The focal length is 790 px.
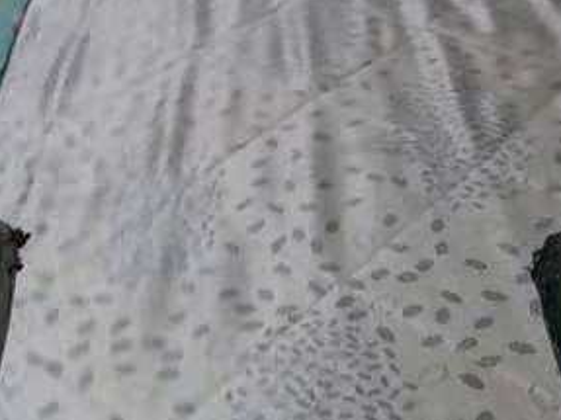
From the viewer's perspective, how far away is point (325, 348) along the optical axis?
290 millimetres

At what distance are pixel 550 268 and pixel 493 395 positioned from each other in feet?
0.60

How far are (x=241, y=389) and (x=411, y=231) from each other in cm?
10.4

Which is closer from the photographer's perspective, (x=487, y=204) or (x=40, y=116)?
(x=487, y=204)

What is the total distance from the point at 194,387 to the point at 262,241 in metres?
0.08

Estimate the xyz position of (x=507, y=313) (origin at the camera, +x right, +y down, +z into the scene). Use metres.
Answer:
(0.082, 0.038, 0.299)

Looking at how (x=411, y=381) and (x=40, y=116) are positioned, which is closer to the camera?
(x=411, y=381)

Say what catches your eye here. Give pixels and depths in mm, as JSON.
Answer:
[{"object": "dotted mattress", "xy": [313, 256], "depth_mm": 328}]

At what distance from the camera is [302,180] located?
367 mm

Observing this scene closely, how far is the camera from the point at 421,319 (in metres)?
0.30

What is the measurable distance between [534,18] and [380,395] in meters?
0.29

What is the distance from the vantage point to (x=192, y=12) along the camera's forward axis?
20.20 inches

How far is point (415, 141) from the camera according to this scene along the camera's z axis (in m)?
0.38

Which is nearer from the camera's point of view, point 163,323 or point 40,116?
point 163,323

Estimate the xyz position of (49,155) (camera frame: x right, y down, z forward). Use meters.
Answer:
(-0.118, -0.028, 0.398)

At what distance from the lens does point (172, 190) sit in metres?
0.37

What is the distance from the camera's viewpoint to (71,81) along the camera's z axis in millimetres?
456

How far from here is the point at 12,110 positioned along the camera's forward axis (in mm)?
435
